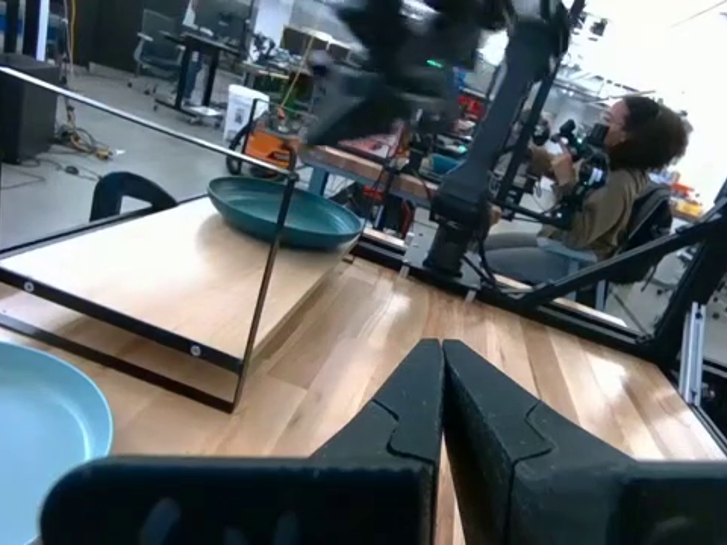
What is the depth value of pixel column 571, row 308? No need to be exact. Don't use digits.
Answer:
seventy-eight centimetres
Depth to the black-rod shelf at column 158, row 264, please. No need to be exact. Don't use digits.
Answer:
forty-five centimetres
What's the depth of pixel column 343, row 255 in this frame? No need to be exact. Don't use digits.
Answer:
sixty-one centimetres
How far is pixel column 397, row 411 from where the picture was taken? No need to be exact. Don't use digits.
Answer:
seven centimetres
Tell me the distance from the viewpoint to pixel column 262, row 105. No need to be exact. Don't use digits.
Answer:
four hundred ninety-four centimetres
